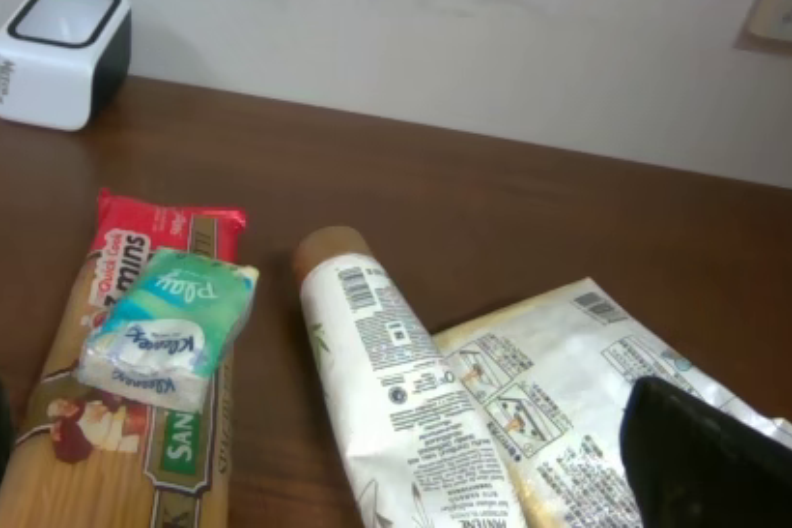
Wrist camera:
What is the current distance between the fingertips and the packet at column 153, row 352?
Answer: 16.3 cm.
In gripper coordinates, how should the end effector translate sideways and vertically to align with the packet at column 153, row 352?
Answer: Left 6.2 cm and down 9.1 cm.
